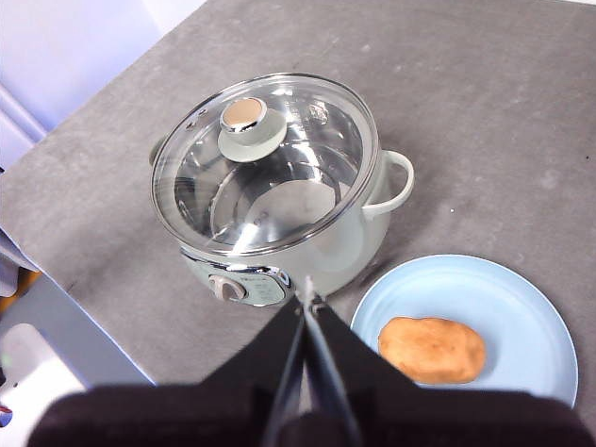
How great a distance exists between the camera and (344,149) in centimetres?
49.5

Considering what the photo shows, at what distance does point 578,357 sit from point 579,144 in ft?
0.852

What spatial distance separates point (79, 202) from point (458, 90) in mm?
595

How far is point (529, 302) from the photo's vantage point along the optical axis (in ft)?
1.343

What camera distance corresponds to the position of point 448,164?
538mm

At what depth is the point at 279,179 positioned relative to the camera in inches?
22.34

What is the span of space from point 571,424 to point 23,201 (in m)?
0.821

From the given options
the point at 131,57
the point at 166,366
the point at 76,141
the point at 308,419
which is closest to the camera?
the point at 308,419

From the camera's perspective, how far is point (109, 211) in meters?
0.647

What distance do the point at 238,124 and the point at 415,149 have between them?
26.9 cm

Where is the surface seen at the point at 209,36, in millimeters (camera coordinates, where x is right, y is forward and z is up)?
(-175, 851, 373)

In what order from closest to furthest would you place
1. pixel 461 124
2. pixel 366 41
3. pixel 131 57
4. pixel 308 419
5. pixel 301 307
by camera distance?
pixel 308 419
pixel 301 307
pixel 461 124
pixel 366 41
pixel 131 57

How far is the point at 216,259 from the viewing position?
400 millimetres

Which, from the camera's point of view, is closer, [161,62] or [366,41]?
[366,41]

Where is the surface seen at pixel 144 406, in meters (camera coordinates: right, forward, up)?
(-0.019, 0.054, -0.023)

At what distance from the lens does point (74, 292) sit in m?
0.578

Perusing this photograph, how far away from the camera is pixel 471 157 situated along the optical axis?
535mm

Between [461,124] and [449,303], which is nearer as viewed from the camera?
[449,303]

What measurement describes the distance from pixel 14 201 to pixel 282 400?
0.789m

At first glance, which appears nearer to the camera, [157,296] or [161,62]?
[157,296]

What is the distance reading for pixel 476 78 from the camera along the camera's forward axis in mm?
604

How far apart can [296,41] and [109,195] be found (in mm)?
418

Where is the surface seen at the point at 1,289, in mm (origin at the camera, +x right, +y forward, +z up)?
(-1136, 1656, -251)
